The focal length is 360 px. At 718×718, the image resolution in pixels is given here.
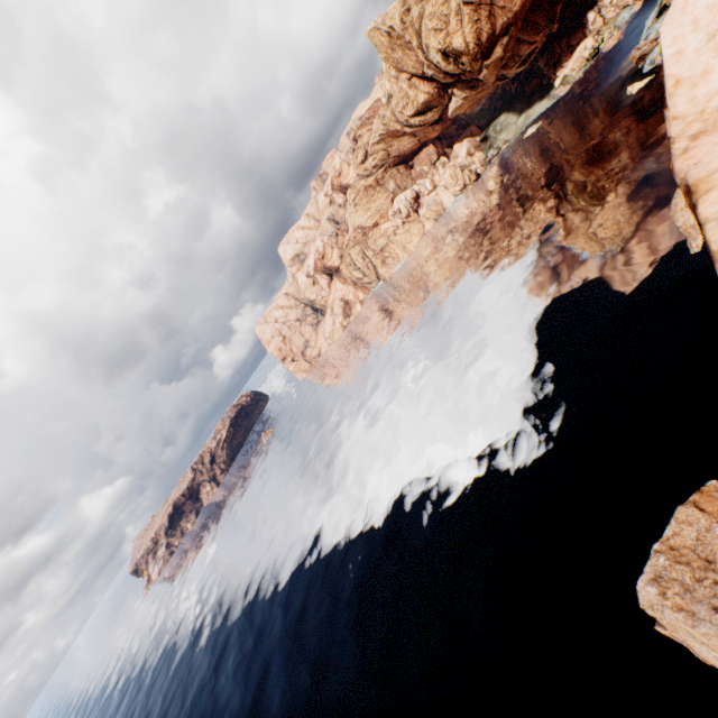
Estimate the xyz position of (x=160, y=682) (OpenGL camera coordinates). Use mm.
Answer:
(-42712, -69815, -77438)

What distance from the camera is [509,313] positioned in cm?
4938

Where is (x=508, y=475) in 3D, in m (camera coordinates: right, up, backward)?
(14.01, -10.87, -33.59)

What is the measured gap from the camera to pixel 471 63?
7806 centimetres

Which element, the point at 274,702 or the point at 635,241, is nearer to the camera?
the point at 635,241

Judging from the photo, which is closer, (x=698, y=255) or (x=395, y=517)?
(x=698, y=255)

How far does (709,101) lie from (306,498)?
2823 inches

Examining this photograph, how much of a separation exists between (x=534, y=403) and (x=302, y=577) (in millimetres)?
42571

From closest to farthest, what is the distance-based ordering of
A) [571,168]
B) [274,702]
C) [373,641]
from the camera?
[373,641]
[274,702]
[571,168]

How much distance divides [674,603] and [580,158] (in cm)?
6414

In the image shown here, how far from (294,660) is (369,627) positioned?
579 inches

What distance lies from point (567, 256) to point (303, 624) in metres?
58.6

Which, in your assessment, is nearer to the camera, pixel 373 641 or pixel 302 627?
pixel 373 641

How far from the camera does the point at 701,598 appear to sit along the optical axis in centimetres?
1770

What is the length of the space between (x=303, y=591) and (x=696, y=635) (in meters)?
46.3

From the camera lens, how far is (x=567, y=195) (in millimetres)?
55375

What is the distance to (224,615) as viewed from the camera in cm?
7000

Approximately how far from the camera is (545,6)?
77.7 metres

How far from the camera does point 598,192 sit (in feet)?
160

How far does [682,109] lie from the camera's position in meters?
18.9

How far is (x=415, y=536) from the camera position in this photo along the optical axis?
1538 inches

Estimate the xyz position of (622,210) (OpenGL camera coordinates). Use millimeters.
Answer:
(31167, 17611, -42531)

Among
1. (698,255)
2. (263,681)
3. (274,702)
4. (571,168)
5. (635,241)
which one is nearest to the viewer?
(698,255)
